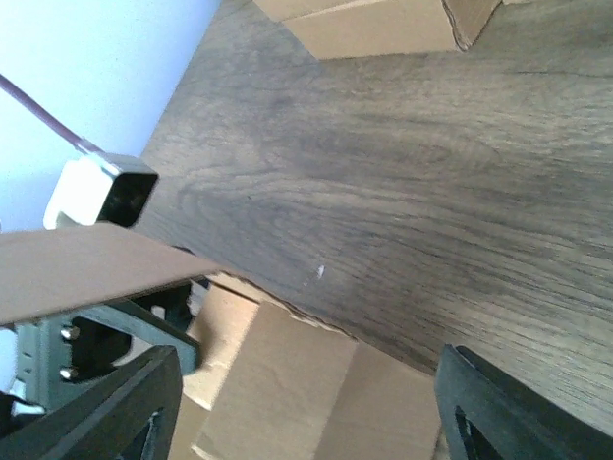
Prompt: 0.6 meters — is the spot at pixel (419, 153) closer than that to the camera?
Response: Yes.

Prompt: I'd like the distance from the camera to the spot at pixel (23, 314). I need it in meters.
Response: Approximately 0.076 meters.

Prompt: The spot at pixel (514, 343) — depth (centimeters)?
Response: Approximately 20.7 centimeters.

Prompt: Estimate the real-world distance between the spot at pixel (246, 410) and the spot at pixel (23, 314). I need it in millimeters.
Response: Approximately 83 millimeters.

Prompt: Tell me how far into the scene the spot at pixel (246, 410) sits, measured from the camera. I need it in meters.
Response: Approximately 0.135 meters.

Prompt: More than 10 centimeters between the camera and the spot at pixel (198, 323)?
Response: Yes.

